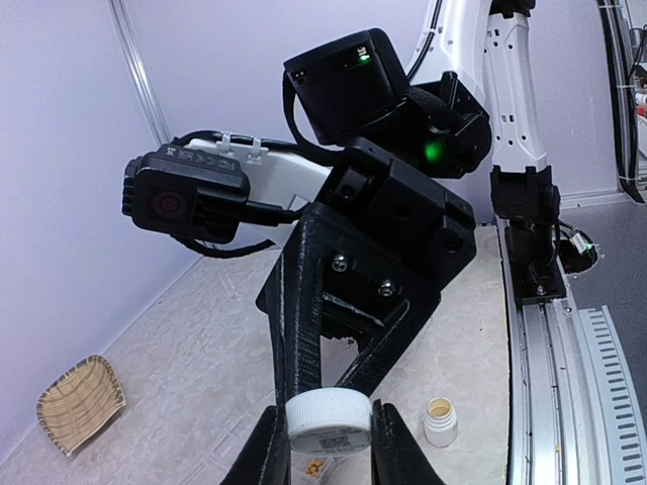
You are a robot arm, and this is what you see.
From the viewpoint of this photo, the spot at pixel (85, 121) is 637mm away.
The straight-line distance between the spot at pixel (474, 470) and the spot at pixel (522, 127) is 360mm.
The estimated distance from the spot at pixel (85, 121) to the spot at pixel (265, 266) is 525mm.
